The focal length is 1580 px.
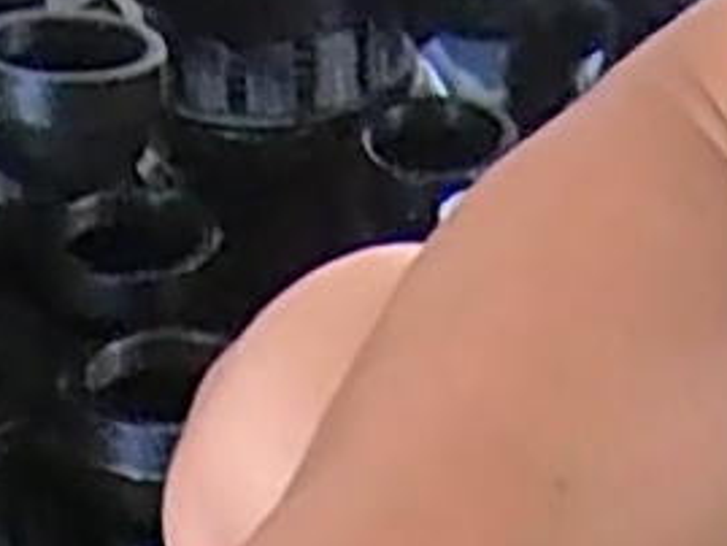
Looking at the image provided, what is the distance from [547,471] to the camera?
0.28 m

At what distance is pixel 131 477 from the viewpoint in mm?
569

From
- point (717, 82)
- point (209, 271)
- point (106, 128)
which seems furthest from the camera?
point (209, 271)

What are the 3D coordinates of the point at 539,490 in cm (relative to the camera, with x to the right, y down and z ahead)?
(3.1, 3.8, 27.9)

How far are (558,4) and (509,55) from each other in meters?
0.03

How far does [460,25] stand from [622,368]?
0.41 metres

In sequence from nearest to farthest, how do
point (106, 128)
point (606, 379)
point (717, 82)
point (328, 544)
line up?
point (328, 544)
point (606, 379)
point (717, 82)
point (106, 128)

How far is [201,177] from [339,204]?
6.5cm

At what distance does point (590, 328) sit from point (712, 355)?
24 millimetres

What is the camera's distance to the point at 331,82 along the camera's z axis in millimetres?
742

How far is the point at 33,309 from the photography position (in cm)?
65.6

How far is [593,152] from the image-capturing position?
342 millimetres

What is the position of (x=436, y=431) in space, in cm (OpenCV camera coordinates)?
(1.3, 2.8, 28.3)

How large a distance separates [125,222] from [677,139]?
38.7 centimetres

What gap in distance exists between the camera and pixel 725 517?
0.31 meters

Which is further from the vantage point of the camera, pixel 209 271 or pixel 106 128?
pixel 209 271

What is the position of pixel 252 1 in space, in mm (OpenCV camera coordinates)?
(-51, -124, 716)

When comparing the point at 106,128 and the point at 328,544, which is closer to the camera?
the point at 328,544

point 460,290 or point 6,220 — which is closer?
point 460,290

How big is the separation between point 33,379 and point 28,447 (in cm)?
8.8

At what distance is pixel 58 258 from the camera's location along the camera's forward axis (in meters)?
0.66

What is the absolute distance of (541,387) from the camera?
0.29 meters

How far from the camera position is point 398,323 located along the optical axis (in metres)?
0.32
